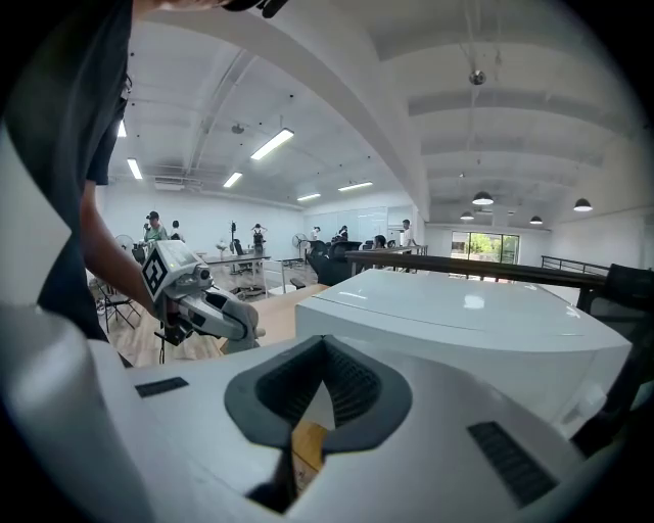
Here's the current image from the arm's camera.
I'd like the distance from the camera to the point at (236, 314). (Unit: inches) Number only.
7.6
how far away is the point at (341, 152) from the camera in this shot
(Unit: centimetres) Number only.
406.1
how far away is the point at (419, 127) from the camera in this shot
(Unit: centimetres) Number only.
249.7
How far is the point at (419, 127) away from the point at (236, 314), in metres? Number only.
4.378
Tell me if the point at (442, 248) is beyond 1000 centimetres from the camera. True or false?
False.
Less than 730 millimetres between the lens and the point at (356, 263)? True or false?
False.
